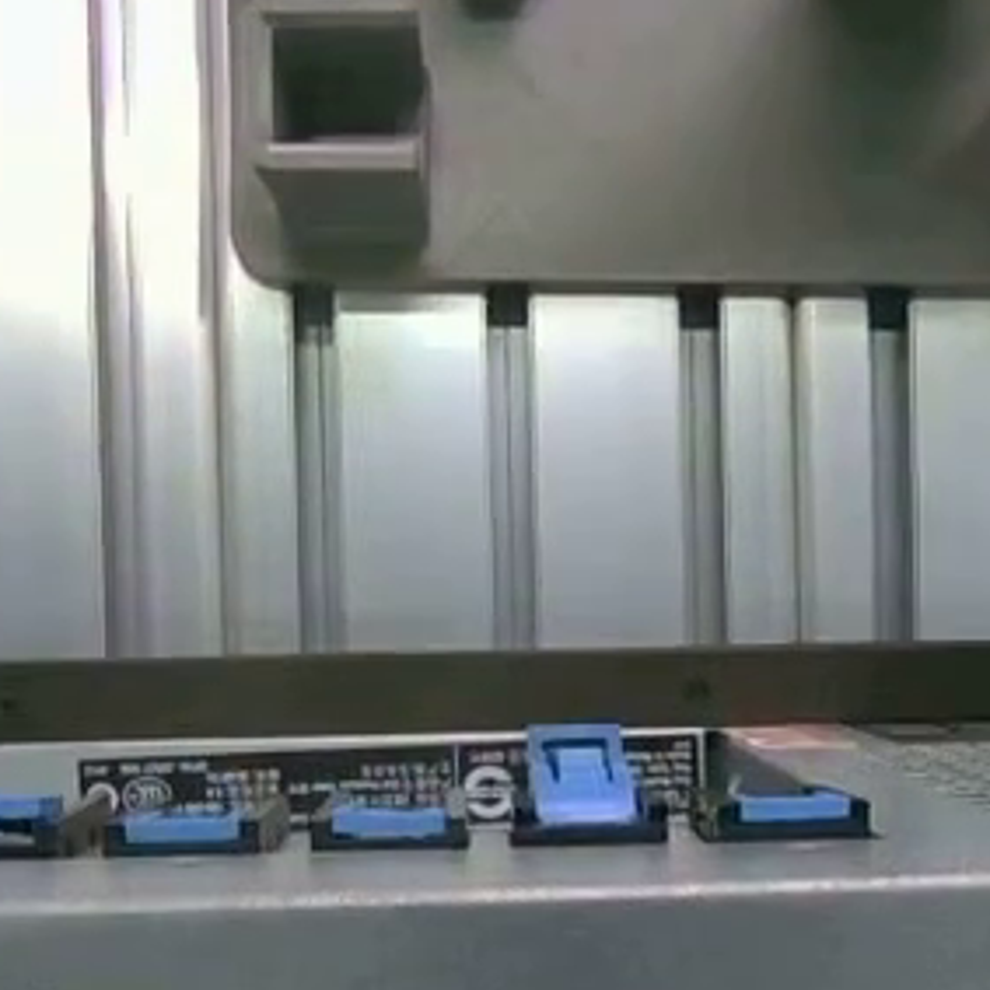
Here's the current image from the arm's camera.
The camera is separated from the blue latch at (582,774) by 15.1 centimetres.
